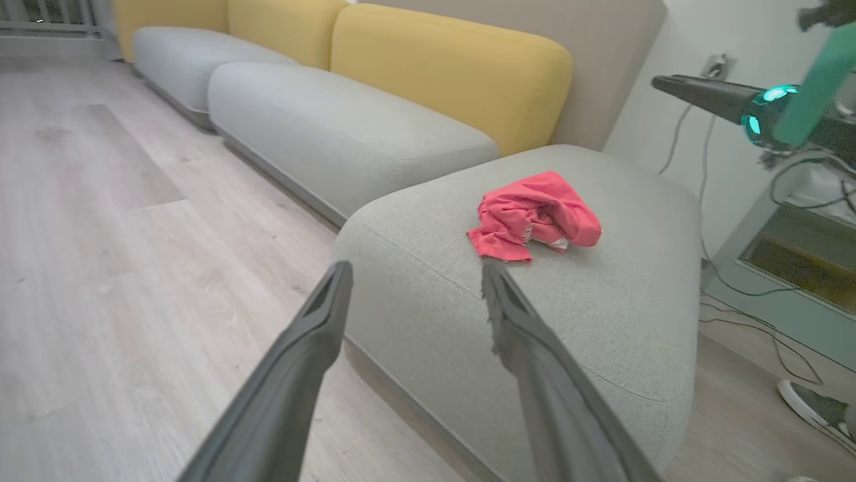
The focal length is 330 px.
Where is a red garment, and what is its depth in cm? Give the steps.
Pixel: (536, 209)
Edges: (468, 234), (585, 204)
Size in the image = sqrt((585 - 468)^2 + (234 - 204)^2) = 121 px
Actual size: about 17.6 cm
Distance = focal length * actual size / size in the image = 330 * 17.6 / 121 = 48.0 cm
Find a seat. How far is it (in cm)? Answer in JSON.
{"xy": [613, 290], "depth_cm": 45.0}
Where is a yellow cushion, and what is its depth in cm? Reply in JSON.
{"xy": [485, 72], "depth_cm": 119.0}
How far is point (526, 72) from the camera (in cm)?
110.5
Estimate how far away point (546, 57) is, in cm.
108.4
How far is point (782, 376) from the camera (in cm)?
92.9
